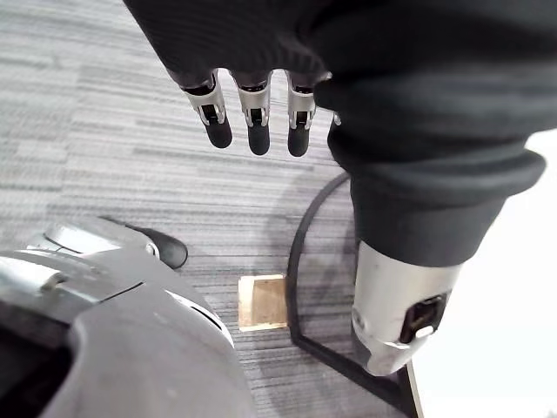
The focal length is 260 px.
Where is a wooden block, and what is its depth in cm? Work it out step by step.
Position in the image: (262, 304)
Endpoints: (260, 276), (263, 329)
Size in the image = sqrt((263 - 260)^2 + (329 - 276)^2) = 53 px
Real size ≈ 11.0 cm
Distance from the camera = focal length * real size / size in the image = 260 * 11.0 / 53 = 54.0 cm
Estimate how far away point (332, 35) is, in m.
0.053
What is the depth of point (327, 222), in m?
0.652
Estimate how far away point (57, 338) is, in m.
0.119
